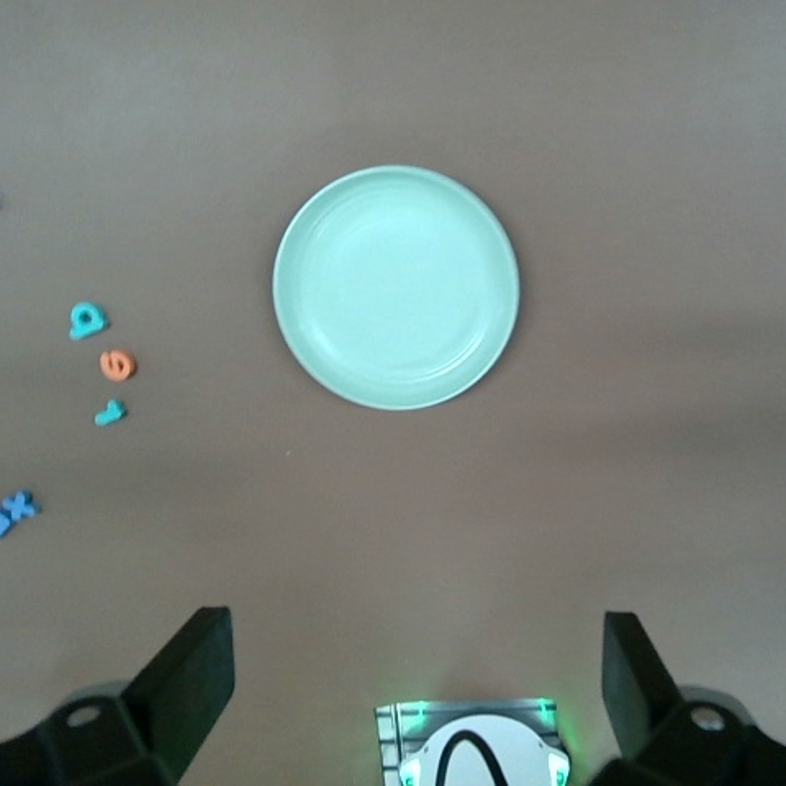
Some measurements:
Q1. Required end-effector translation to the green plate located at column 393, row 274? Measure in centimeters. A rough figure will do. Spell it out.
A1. five centimetres left; twelve centimetres up; thirty-eight centimetres forward

